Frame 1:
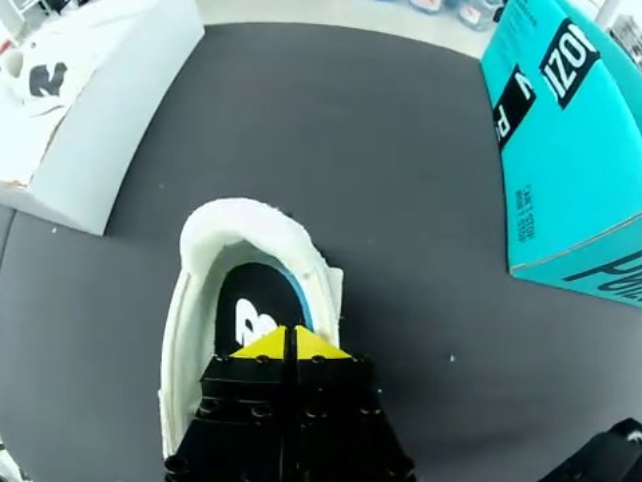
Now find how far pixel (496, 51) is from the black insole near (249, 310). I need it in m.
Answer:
Around 0.364 m, point to point.
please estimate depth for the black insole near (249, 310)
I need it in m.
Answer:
It's about 0.131 m away.
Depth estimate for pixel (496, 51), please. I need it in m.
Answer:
The depth is 0.228 m.
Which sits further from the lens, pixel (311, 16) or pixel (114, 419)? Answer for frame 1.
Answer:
Pixel (311, 16) lies farther out.
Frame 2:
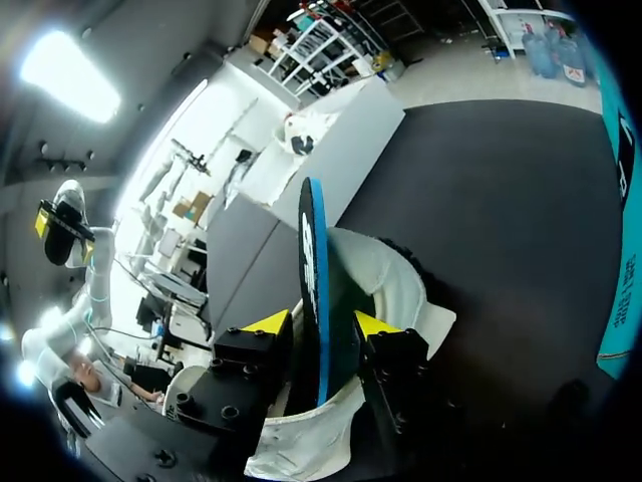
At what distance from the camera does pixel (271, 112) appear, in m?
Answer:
I'd estimate 4.051 m.
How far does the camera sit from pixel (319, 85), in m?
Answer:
It's roughly 3.298 m from the lens.
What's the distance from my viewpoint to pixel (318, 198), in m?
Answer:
Approximately 0.099 m.
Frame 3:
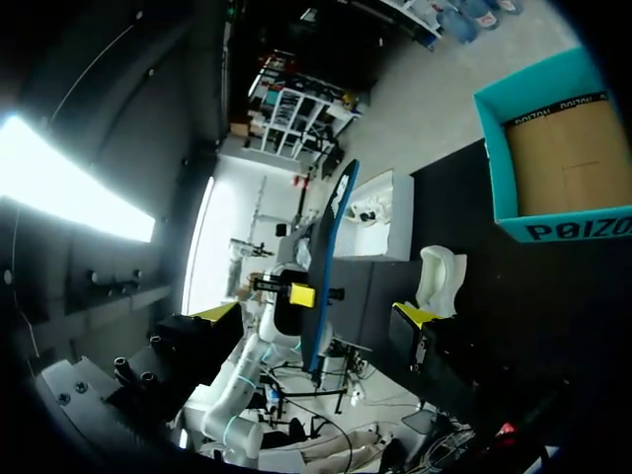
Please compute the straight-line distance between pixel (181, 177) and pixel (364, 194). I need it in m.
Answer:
Just about 5.093 m.
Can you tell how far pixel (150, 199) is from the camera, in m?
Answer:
About 3.066 m.
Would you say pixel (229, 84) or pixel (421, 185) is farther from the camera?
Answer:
I think pixel (229, 84).
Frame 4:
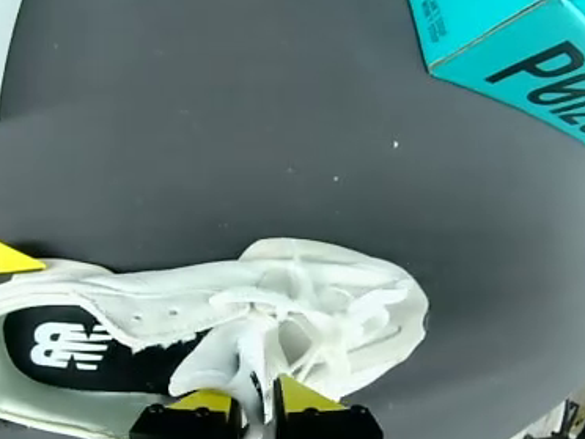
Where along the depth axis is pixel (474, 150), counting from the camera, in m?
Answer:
Looks like 0.275 m.
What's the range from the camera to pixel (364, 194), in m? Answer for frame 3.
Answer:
I'd say 0.822 m.
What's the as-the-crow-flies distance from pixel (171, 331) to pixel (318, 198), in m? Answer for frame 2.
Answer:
Somewhere around 2.126 m.
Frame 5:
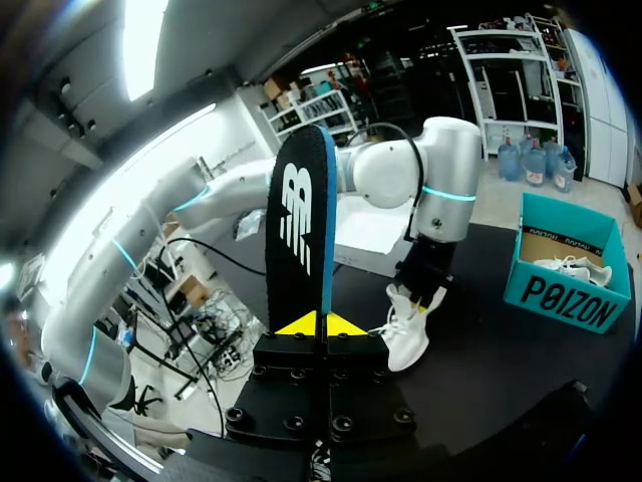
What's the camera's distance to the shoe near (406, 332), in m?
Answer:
Looks like 0.399 m.
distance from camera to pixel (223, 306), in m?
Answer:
Looks like 2.051 m.
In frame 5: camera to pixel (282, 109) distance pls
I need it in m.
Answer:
Roughly 4.279 m.
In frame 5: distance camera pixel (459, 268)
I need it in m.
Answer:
Around 0.529 m.
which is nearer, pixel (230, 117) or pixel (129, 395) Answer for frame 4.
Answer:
Closer: pixel (129, 395)
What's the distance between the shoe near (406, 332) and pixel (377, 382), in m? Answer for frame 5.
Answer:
Estimated: 0.400 m.
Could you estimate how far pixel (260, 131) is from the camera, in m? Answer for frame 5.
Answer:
Somewhere near 4.541 m.
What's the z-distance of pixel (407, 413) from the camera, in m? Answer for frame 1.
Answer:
It's 0.176 m away.
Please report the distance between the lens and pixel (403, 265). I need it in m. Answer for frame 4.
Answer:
About 0.249 m.
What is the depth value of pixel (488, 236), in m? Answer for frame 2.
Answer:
It's 0.147 m away.
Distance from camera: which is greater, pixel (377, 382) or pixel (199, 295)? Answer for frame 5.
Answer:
Pixel (199, 295) is further.
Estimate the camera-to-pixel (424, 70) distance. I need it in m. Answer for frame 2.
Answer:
1.914 m from the camera.
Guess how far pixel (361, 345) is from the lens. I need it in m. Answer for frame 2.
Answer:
About 0.088 m from the camera.
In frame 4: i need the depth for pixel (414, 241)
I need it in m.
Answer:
0.252 m.
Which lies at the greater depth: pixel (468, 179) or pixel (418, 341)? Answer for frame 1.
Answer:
I think pixel (468, 179).
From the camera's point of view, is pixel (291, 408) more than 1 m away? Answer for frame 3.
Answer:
yes
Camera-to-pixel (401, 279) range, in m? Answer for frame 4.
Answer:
About 0.185 m from the camera.
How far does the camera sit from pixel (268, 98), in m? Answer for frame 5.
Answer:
Its depth is about 4.457 m.
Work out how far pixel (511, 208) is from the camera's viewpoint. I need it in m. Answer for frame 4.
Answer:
Roughly 0.287 m from the viewpoint.
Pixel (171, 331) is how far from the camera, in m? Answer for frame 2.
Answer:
Roughly 1.436 m.
